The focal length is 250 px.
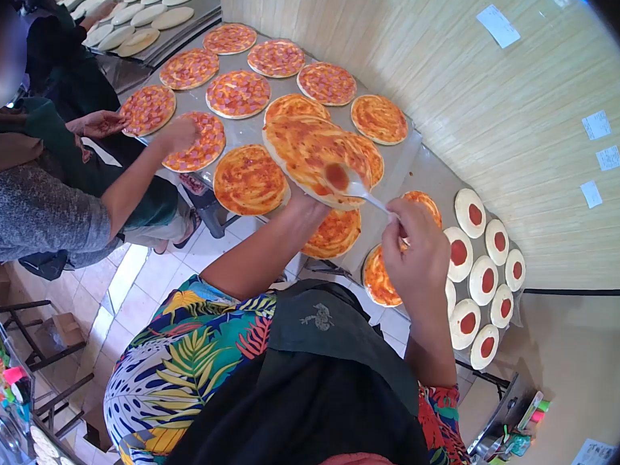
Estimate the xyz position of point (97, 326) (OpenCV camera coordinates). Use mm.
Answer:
(-1342, 580, 1042)

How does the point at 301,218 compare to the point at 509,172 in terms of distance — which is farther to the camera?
the point at 509,172

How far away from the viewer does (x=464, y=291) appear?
0.787 metres

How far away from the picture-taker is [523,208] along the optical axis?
774 millimetres

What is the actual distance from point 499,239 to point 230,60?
1311 millimetres

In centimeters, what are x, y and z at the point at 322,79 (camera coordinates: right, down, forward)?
(5.0, -52.3, 72.3)

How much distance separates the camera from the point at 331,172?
300 millimetres

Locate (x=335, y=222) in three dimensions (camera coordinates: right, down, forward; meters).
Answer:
(0.068, -0.026, 0.651)

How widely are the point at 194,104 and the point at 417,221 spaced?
728 mm

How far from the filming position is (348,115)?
0.732 metres

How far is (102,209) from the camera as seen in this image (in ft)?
1.024

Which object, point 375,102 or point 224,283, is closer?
point 224,283

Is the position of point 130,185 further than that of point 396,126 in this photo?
No

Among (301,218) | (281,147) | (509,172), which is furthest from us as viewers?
(509,172)

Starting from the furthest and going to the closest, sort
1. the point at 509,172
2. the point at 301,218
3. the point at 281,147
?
1. the point at 509,172
2. the point at 301,218
3. the point at 281,147

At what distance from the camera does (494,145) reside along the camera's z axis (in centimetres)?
64.1

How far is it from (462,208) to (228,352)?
95.2cm

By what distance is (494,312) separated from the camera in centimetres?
81.4

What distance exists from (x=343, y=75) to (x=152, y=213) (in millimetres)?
779

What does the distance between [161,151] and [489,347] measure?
1.363 meters

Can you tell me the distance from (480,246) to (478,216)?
0.125 m

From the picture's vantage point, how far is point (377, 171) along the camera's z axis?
2.265 ft

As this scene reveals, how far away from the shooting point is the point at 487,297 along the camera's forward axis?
804mm
